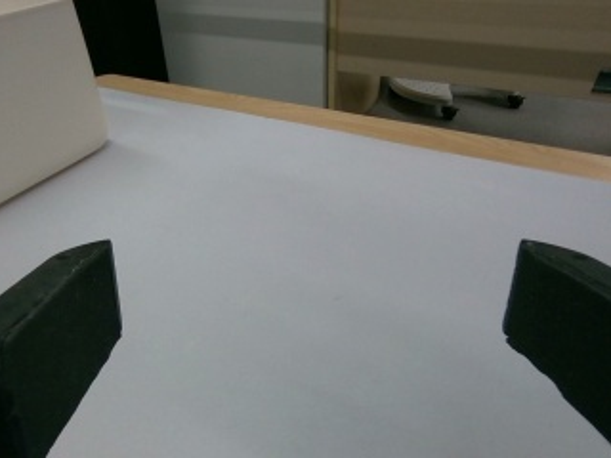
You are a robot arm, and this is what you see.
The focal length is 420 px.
### Work out how far point (273,319) is from point (25,163). [centimeters] Leave out the unit.
28.0

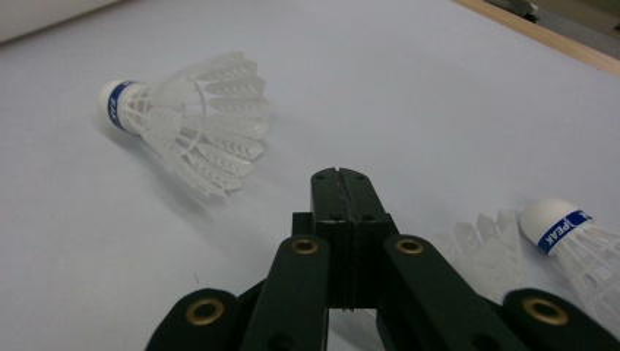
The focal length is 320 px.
### Work out how far point (78,304) is from point (603,280). [centimeters] Leave out the unit.
20.9

